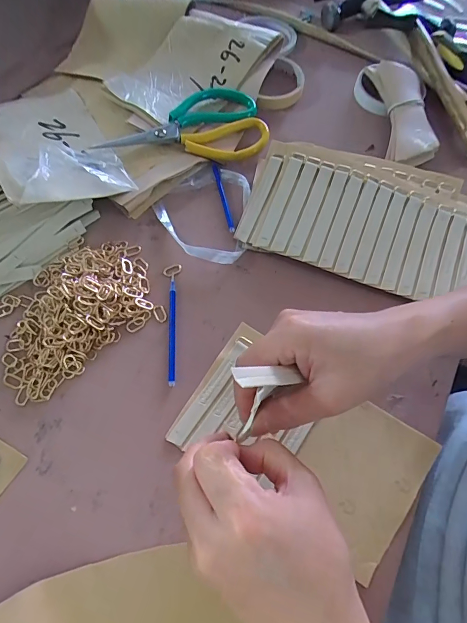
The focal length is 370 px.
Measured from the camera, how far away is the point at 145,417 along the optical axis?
30.7 centimetres

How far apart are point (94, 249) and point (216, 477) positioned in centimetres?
25.9

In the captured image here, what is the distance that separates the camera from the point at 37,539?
0.268 meters

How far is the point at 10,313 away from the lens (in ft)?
1.116

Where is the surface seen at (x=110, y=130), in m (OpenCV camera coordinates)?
(-0.138, -0.202, 0.418)

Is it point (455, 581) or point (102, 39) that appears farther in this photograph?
point (102, 39)

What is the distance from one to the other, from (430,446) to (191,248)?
270mm

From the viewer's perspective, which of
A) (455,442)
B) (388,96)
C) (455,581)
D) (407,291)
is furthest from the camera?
(388,96)

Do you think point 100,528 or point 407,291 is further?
point 407,291

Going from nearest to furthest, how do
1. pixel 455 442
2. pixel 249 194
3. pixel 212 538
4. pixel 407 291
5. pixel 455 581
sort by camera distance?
pixel 212 538 → pixel 455 581 → pixel 455 442 → pixel 407 291 → pixel 249 194

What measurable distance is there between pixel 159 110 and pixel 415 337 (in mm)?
369

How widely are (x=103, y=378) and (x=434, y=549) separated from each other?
287mm

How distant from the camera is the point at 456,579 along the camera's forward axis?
0.255m

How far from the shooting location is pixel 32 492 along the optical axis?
0.282 m

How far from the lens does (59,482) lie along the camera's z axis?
0.286 metres

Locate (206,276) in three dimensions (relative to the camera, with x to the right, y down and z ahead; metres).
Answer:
(-0.027, -0.034, 0.364)

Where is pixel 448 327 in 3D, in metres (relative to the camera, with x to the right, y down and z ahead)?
(0.140, 0.010, 0.244)

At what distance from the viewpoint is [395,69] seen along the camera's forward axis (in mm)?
458

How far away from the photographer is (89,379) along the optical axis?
0.319 meters

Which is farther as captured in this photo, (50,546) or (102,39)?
(102,39)

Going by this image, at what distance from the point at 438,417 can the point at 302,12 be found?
1.902 ft

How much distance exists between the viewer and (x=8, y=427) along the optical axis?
0.985 feet

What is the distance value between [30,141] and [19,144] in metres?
0.011
